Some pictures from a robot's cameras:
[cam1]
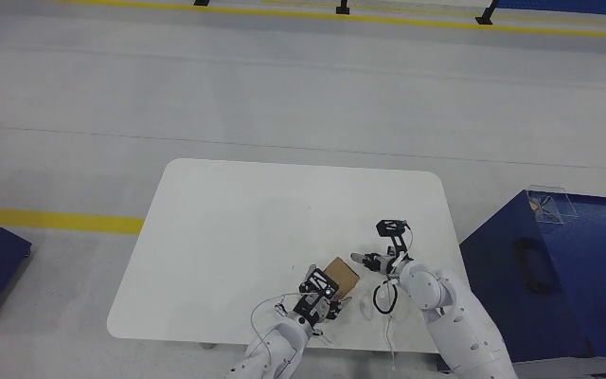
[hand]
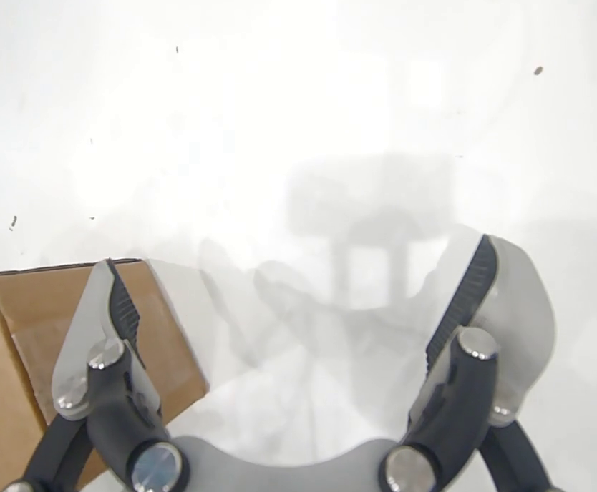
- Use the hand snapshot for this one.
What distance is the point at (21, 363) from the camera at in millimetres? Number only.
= 109
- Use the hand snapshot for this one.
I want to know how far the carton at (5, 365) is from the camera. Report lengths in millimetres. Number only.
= 109
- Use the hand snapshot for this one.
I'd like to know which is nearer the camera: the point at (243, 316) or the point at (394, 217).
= point at (394, 217)
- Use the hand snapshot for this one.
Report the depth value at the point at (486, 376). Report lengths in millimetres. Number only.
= 70
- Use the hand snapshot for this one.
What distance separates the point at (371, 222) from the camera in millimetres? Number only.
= 153
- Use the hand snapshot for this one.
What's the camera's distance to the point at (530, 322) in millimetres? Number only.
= 78
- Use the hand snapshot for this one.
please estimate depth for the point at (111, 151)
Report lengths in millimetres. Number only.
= 197
